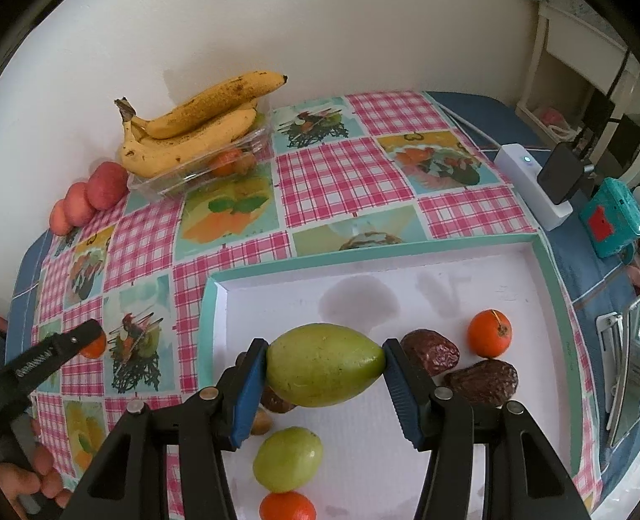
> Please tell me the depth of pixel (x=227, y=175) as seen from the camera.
About 10.9 in.
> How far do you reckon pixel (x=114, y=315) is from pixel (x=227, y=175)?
About 8.2 in.
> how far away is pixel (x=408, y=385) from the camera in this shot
About 3.0 in.
